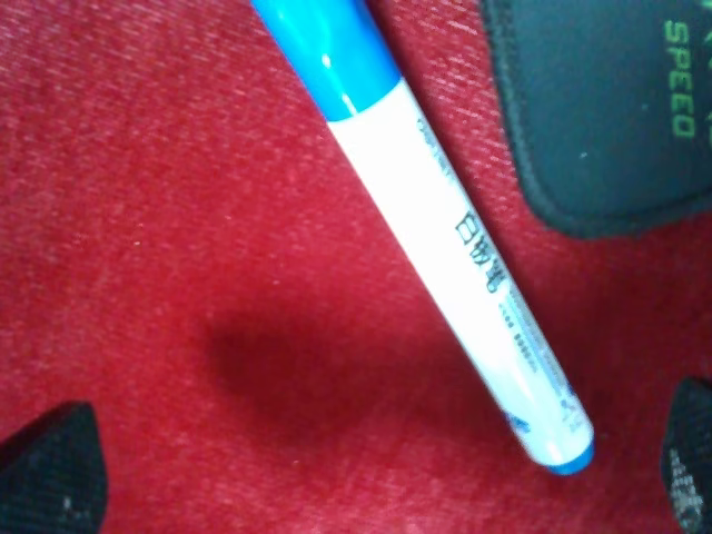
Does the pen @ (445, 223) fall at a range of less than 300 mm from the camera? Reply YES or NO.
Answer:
YES
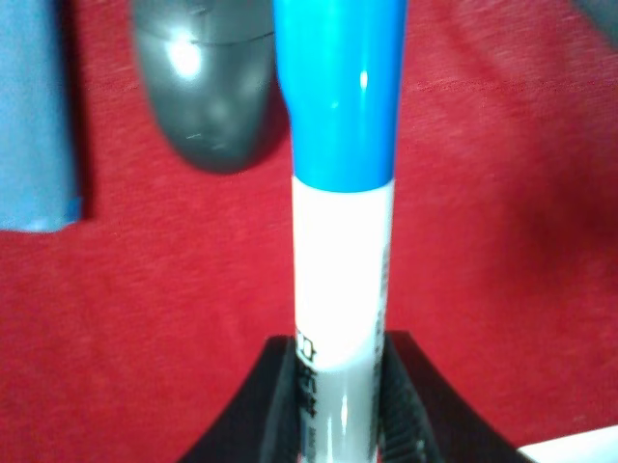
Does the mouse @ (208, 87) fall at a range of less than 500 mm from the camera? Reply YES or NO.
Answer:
YES
